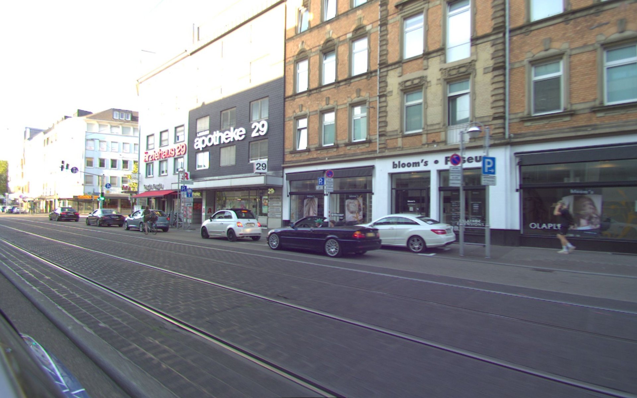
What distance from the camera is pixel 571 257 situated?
10724 mm

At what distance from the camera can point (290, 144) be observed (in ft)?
74.0

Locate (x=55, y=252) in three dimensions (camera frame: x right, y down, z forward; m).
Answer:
(-8.02, 1.66, 10.28)

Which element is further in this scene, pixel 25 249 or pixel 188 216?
pixel 188 216

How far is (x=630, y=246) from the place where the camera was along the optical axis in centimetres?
1144

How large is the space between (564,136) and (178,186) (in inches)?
1071

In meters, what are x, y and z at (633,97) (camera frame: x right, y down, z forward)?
(11.26, -3.44, 11.66)

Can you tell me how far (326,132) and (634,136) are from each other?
14.1 meters

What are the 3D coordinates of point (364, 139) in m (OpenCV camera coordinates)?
(2.91, -3.25, 18.89)

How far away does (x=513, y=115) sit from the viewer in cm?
1392

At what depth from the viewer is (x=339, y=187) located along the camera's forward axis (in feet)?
70.6

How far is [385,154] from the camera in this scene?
682 inches

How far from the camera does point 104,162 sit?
6279cm

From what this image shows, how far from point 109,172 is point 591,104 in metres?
66.6

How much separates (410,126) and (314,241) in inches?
364

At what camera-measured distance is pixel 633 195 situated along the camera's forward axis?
14.5 metres

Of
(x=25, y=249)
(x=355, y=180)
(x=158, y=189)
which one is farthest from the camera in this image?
(x=158, y=189)

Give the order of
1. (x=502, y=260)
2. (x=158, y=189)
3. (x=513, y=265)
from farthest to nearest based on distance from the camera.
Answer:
(x=158, y=189) > (x=502, y=260) > (x=513, y=265)

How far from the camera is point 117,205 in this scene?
196 feet

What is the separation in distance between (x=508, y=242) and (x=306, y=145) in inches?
516

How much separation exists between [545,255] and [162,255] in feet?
40.7

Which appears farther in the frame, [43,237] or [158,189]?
[158,189]

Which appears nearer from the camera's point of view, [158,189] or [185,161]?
[185,161]
